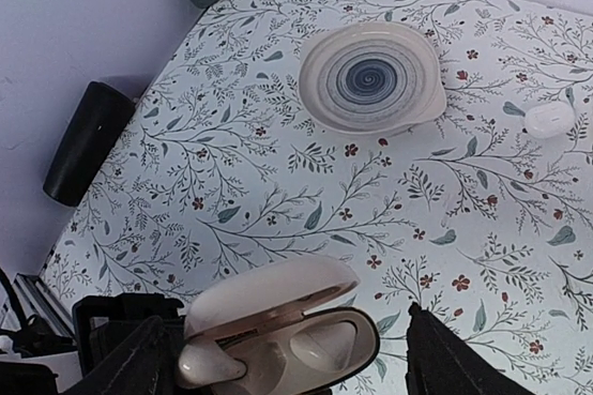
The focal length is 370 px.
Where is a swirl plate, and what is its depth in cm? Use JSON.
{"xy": [313, 91], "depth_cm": 47.4}
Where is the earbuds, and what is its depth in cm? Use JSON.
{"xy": [550, 119], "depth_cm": 32.9}
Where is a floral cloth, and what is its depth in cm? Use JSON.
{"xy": [292, 203], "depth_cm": 42.1}
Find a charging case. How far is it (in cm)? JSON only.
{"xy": [283, 334], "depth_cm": 9.5}
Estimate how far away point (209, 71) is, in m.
0.588
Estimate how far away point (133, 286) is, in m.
0.438
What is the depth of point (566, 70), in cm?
36.9
